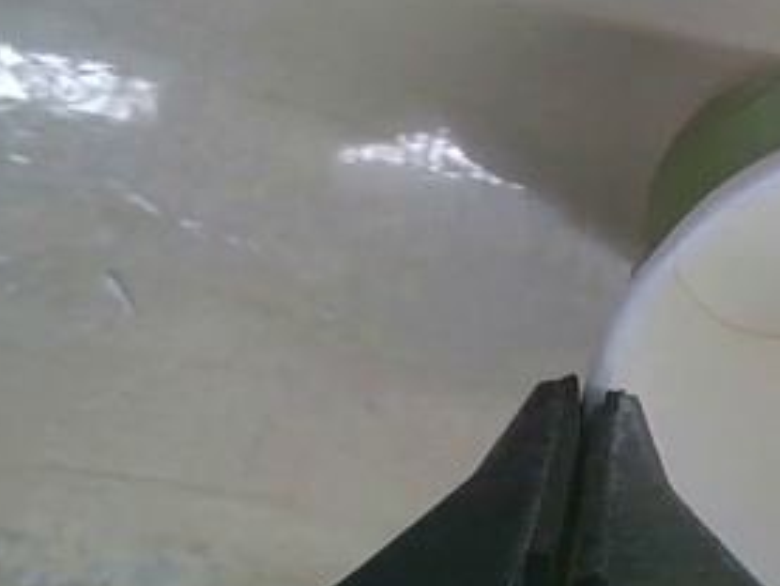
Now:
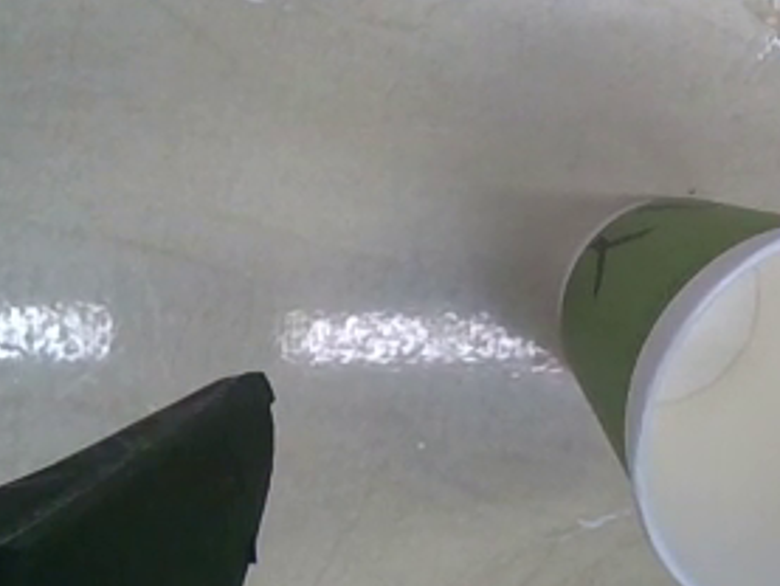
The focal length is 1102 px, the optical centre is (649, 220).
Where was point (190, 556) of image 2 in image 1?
on the gripper
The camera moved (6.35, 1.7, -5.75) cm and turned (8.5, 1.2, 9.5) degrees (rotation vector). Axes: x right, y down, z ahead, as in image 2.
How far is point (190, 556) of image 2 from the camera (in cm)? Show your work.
Same point in image 1: it moves with the camera, so can't triangulate
Depth ≈ 11.9 cm
